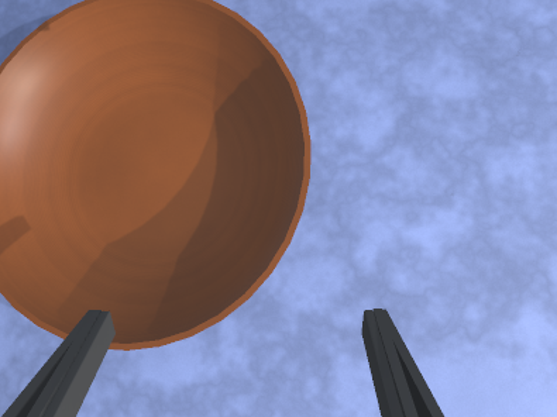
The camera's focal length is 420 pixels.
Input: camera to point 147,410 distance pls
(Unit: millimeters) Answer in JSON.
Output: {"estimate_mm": 225}
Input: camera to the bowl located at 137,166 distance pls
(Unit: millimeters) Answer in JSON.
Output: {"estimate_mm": 237}
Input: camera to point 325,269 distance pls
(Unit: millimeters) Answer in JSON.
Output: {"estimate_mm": 222}
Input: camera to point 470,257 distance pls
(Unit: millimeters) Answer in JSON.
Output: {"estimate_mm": 213}
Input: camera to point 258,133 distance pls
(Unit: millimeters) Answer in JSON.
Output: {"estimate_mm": 222}
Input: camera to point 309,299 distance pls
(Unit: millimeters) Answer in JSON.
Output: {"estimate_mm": 221}
